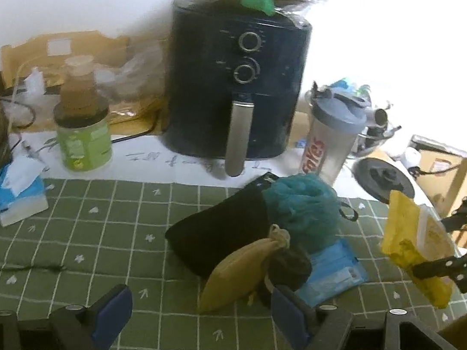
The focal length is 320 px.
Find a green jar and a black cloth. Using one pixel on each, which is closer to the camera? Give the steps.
Green jar: at (84, 139), depth ≈ 47.1 cm
Black cloth: at (206, 236), depth ≈ 34.8 cm
Compare the depths: 34.8 < 47.1
Answer: black cloth
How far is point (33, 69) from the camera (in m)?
0.598
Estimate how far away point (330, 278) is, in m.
0.402
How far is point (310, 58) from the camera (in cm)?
74.6
